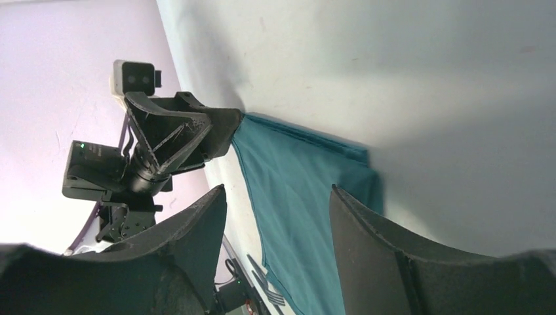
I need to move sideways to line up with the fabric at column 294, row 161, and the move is 12 mm to the right.
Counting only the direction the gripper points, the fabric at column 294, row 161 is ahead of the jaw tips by 48 mm.
